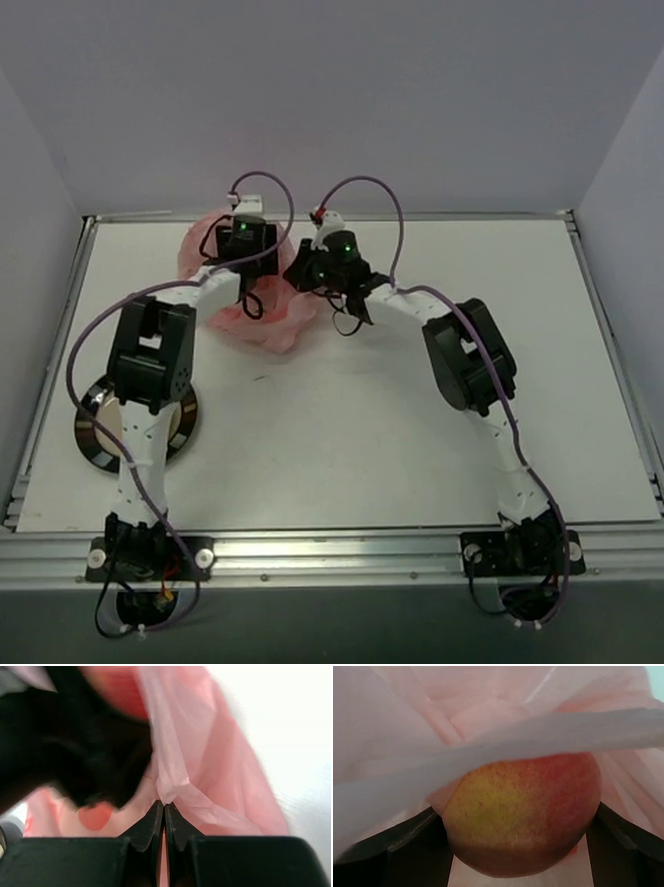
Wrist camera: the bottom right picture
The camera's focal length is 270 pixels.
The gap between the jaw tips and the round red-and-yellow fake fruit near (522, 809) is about 6 centimeters.
